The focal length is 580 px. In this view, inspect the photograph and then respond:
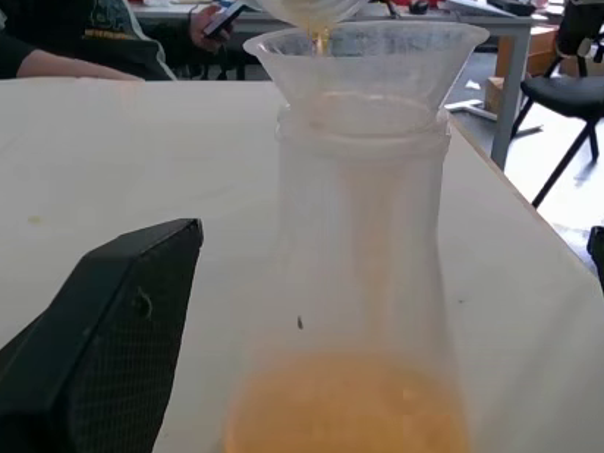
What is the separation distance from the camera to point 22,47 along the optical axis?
83.5cm

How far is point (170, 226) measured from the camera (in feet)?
0.303

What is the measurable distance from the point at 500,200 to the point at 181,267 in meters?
0.365

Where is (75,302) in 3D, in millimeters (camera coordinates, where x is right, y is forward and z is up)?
(-25, 68, -9)

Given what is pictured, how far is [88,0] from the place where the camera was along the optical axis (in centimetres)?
93.7

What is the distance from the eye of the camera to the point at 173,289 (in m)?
0.088

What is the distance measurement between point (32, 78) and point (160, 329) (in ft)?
2.617

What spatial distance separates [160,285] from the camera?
82 mm

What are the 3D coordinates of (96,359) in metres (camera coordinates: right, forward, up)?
(-0.022, 0.064, -0.014)

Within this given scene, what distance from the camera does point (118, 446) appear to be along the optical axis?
69mm

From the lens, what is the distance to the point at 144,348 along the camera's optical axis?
0.249ft

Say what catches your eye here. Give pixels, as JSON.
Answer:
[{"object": "clear funnel", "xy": [362, 50]}, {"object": "bottle", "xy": [359, 232]}]

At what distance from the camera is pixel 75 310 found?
67 millimetres
